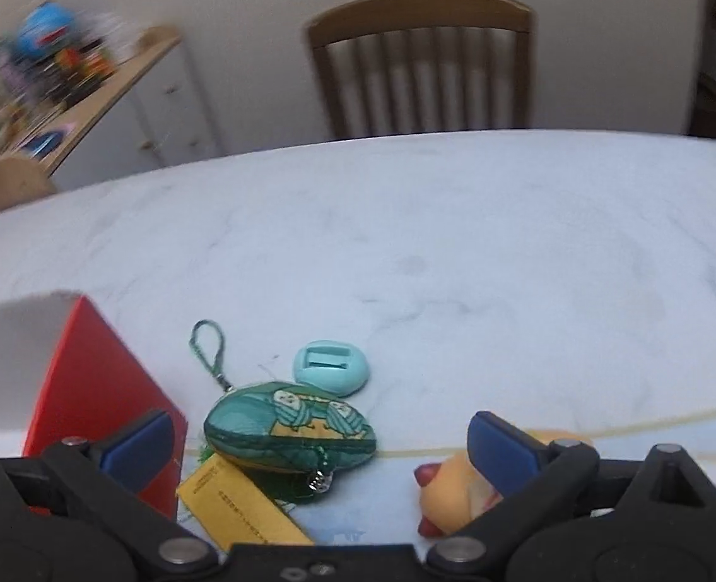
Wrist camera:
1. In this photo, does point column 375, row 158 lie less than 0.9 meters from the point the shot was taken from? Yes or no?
yes
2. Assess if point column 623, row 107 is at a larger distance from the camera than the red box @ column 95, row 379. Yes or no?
yes
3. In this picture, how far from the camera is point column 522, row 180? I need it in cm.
Depth: 36.2 centimeters.
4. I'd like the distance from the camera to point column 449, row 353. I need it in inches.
About 10.3 inches.
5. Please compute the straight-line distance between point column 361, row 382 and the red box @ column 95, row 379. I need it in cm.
Approximately 13.5 centimeters.
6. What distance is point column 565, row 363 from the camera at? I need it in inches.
Approximately 9.6 inches.
